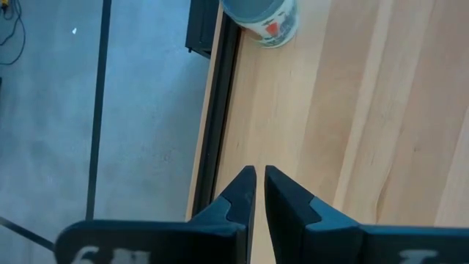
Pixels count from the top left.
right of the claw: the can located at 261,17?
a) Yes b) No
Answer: a
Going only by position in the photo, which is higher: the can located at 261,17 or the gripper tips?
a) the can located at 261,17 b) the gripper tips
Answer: a
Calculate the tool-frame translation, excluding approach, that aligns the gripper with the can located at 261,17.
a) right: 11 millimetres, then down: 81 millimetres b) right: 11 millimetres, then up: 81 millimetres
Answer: b
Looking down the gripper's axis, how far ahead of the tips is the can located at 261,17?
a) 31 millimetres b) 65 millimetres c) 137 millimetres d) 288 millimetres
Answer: c
